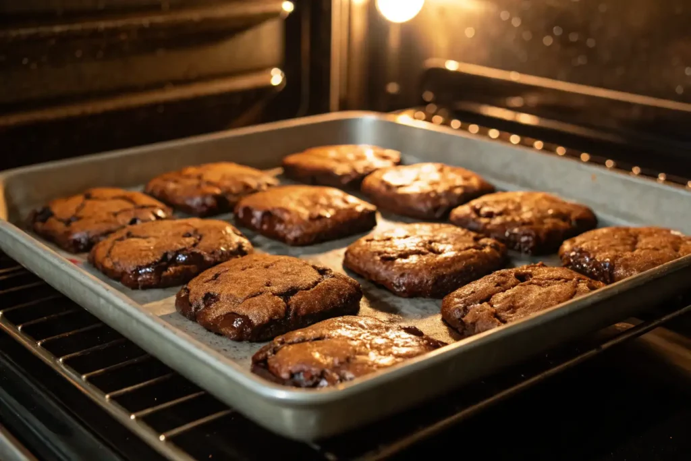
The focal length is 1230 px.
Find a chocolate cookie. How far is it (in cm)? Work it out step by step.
Pixel: (339, 351)
Edges: (252, 364), (444, 343)
Size in pixels = √((444 - 252)² + (364 - 343)²) = 193 px
Physical size ≈ 8.2 cm
Distance = focal length · physical size / size in pixels = 1230 · 8.2 / 193 = 52.3 cm
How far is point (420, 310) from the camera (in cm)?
62.2
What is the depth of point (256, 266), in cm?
62.4
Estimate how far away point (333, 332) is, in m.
0.540
